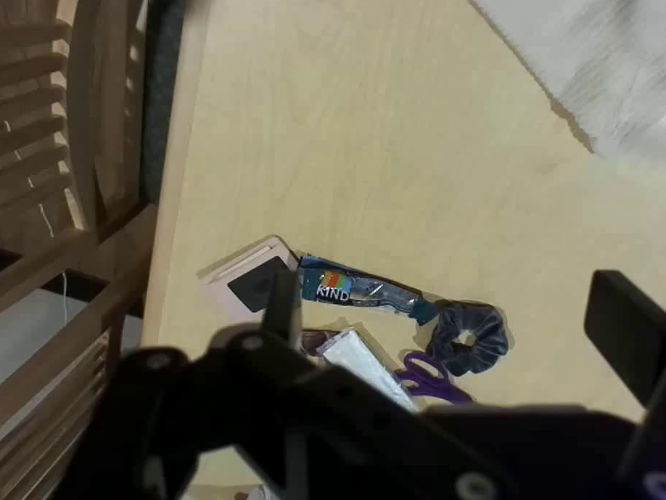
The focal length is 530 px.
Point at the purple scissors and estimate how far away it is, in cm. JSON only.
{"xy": [433, 384], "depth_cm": 67.2}
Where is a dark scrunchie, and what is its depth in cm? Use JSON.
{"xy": [471, 317], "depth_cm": 60.5}
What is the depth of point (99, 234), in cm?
87.2
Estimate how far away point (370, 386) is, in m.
0.093
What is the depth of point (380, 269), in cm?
59.7
